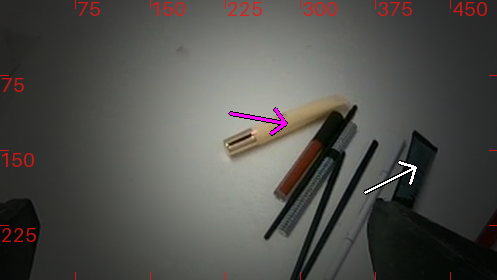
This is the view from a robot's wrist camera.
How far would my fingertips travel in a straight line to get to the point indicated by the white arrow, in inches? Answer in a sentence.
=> The straight-line distance between the gripper tips and the point indicated by the white arrow is 14.7 inches.
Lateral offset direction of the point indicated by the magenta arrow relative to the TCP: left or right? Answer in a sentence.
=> For alignment with the point indicated by the magenta arrow, the direction of travel is right.
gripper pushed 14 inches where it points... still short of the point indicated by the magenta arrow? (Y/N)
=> N
